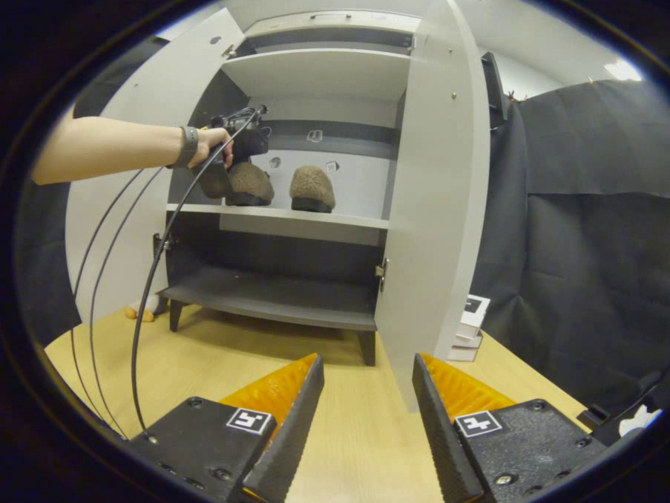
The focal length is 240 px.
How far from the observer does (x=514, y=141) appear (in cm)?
83.3

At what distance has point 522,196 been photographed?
2.760 feet

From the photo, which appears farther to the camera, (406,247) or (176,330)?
(176,330)

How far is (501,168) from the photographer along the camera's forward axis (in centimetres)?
86.0

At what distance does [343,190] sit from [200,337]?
57.2 centimetres

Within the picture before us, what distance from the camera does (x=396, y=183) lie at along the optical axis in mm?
363

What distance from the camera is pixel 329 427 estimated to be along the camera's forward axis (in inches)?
10.23

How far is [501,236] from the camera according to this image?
879 mm

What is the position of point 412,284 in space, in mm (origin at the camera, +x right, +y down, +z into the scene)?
(79, 38, 231)

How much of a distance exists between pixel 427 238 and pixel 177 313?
55.2cm

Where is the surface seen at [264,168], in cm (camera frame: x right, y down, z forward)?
(-21.9, -28.2, 65.6)

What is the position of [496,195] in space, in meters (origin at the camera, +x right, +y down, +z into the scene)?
(0.718, -0.307, 0.872)

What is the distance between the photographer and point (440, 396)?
0.270 ft

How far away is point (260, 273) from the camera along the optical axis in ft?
2.12

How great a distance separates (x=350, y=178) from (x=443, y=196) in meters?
0.51

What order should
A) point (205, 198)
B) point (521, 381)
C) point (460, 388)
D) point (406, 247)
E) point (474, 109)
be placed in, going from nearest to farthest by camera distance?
point (460, 388), point (474, 109), point (406, 247), point (521, 381), point (205, 198)

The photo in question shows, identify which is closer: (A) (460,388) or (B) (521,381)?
(A) (460,388)

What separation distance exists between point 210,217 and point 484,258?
107.4 cm

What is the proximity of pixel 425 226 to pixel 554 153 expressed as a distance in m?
1.14

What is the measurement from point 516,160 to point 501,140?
0.14 meters

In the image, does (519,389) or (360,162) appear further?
(360,162)

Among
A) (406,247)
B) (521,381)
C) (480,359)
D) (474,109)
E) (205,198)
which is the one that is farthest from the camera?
(205,198)

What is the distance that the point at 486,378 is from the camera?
37.0 cm
